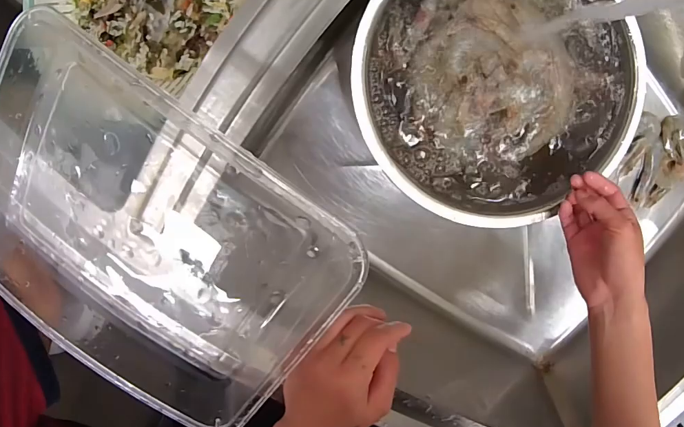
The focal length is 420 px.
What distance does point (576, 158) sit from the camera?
1.204ft

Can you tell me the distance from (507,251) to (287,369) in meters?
0.38

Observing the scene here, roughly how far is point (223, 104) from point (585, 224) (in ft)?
1.06

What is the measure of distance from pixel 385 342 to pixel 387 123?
0.19 m

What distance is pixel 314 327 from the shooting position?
23.9 centimetres

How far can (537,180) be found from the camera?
382mm

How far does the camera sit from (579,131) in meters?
0.36

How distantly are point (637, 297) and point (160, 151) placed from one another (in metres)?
0.36

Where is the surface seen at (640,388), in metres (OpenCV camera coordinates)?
(0.235, 0.142, 0.256)

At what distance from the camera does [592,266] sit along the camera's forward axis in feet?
1.00

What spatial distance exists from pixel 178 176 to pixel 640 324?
35.7cm

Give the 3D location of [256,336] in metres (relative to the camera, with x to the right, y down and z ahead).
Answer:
(-0.064, 0.088, 0.296)

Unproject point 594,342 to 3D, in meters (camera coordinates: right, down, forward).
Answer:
(0.205, 0.108, 0.291)

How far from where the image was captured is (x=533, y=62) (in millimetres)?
338

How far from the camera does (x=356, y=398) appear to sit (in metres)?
0.26

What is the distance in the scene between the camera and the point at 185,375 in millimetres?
310

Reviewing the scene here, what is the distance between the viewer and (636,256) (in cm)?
27.7
